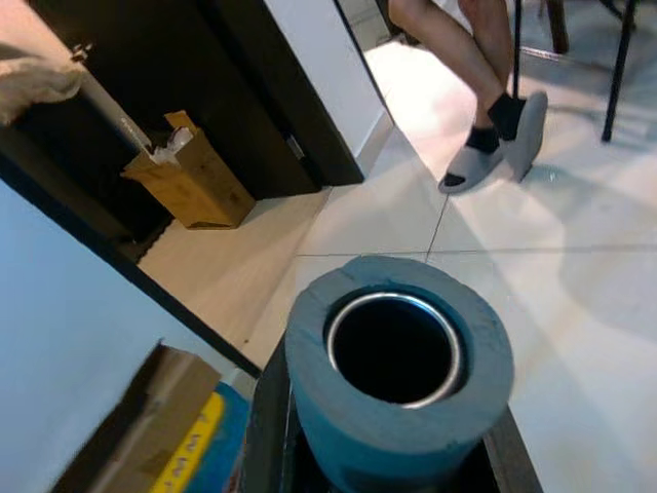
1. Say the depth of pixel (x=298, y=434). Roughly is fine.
That's 0.07 metres.
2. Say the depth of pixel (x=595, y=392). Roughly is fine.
That's 0.75 metres.
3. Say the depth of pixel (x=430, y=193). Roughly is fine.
That's 1.36 metres.
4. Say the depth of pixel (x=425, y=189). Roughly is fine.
That's 1.39 metres.
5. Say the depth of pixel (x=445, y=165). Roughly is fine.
That's 1.42 metres.
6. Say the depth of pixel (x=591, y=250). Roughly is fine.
That's 0.94 metres.
